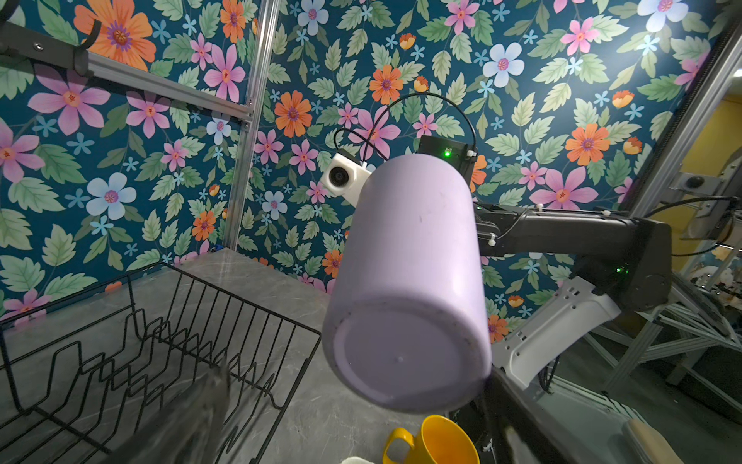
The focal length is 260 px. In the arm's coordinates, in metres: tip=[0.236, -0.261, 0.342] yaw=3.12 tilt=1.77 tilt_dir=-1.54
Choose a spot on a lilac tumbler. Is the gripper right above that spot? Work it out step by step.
Lilac tumbler: pixel (405, 335)
Where the gripper would land: (353, 384)
Gap right in the picture ≈ 0.012 m
Gap up in the picture ≈ 0.000 m
Picture right, in the arm's axes = (cos(yaw), sin(yaw)) = (cos(3.12), sin(3.12)) = (-1.000, 0.022)
Picture up, in the arm's axes = (-sin(yaw), cos(yaw)) = (-0.022, -1.000)
Move = gap right × picture right + gap up × picture up = 0.012 × (-1.000, 0.022) + 0.000 × (-0.022, -1.000) = (-0.012, 0.000) m
Target = tip + move = (0.236, -0.261) + (-0.012, 0.000) = (0.224, -0.261) m
Distance to move = √((-0.012)² + 0.000²) = 0.012 m
Lined up (within 0.02 m)? 0.012 < 0.02, so yes
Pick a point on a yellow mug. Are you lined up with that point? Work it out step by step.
Yellow mug: pixel (441, 443)
Where the gripper would land: (353, 384)
Gap right in the picture ≈ 0.210 m
Gap up in the picture ≈ 0.219 m (as if seen from straight overhead; perspective puts the point's pixel below the landing spot)
Picture right, in the arm's axes = (cos(yaw), sin(yaw)) = (cos(3.12), sin(3.12)) = (-1.000, 0.022)
Picture up, in the arm's axes = (-sin(yaw), cos(yaw)) = (-0.022, -1.000)
Move = gap right × picture right + gap up × picture up = 0.210 × (-1.000, 0.022) + 0.219 × (-0.022, -1.000) = (-0.215, -0.214) m
Target = tip + move = (0.236, -0.261) + (-0.215, -0.214) = (0.021, -0.475) m
Distance to move = √((-0.215)² + (-0.214)²) = 0.303 m
Lined up (within 0.02 m)? 0.303 ≥ 0.02, so no
